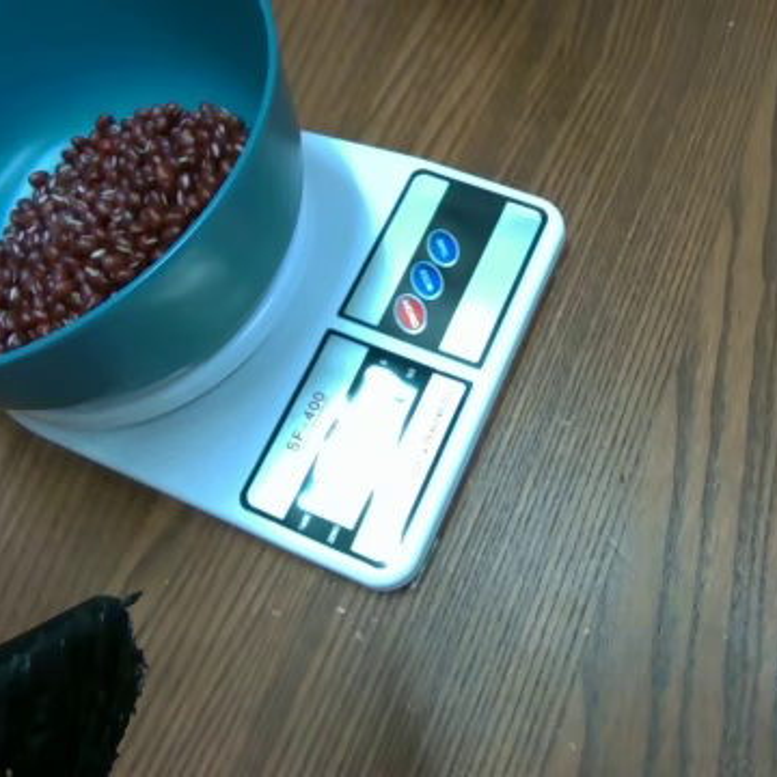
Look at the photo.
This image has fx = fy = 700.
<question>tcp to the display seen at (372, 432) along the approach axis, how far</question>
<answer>It's 5.3 in.</answer>
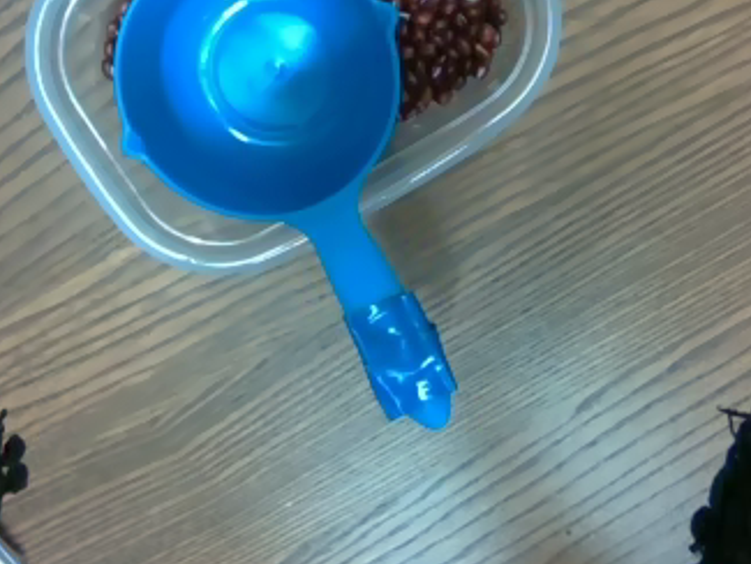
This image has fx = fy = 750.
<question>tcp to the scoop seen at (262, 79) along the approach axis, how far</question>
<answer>It's 7.4 in.</answer>
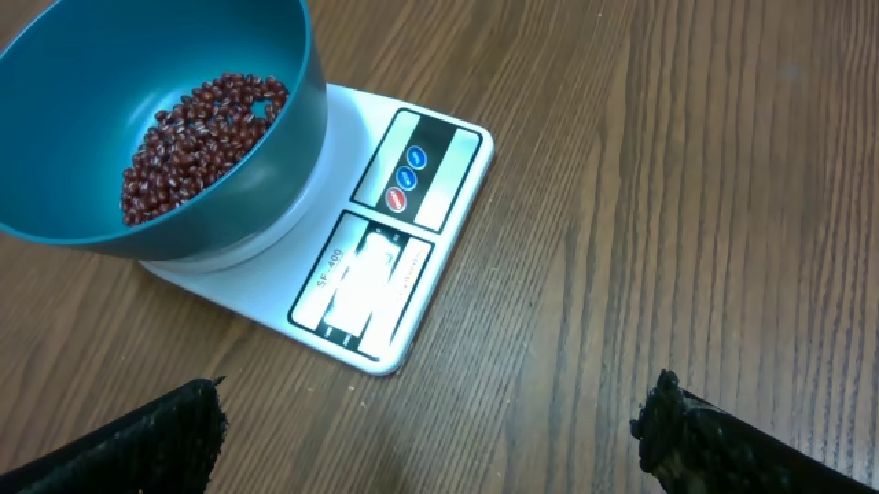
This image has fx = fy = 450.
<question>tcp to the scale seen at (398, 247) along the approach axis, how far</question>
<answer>It's 5.7 in.</answer>
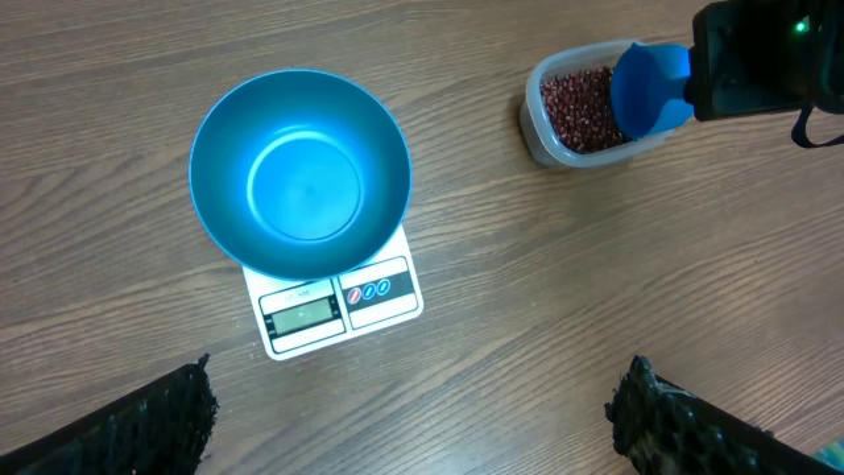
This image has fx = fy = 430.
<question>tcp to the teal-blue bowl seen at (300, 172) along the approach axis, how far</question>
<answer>It's 12.2 in.</answer>
